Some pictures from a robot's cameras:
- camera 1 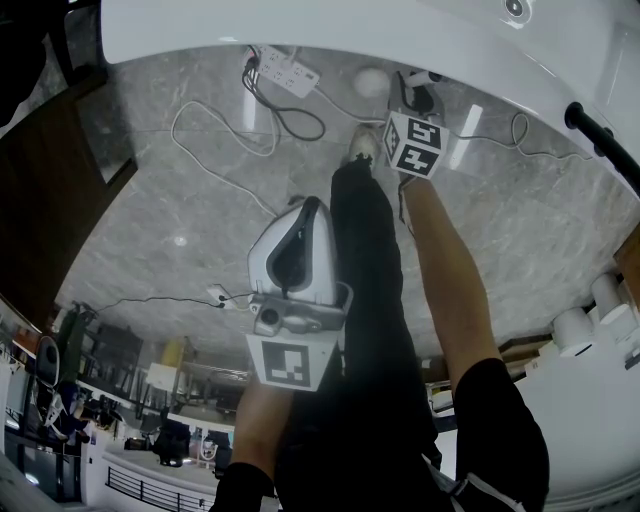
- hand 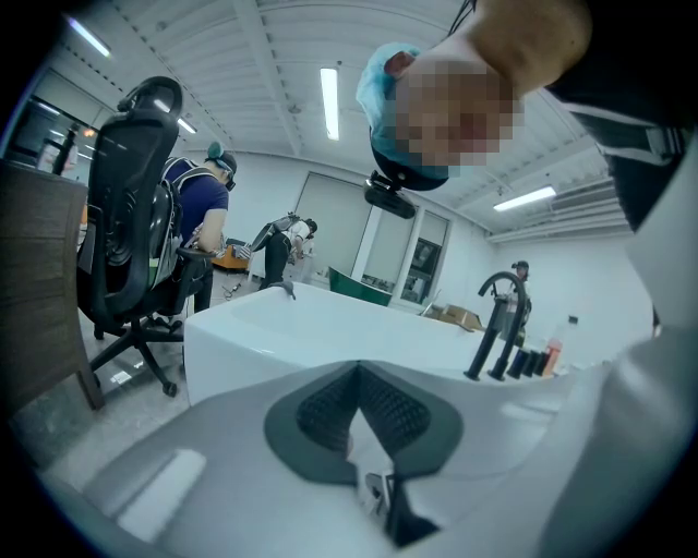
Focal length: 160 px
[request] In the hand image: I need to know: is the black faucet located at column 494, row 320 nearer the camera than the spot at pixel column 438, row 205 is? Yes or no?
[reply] yes
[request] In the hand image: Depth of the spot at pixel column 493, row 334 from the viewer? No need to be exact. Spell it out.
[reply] twenty-eight centimetres
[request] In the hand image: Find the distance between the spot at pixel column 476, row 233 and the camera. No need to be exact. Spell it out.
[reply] three hundred twenty-seven centimetres
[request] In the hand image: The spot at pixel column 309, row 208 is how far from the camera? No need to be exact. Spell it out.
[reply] three hundred nine centimetres
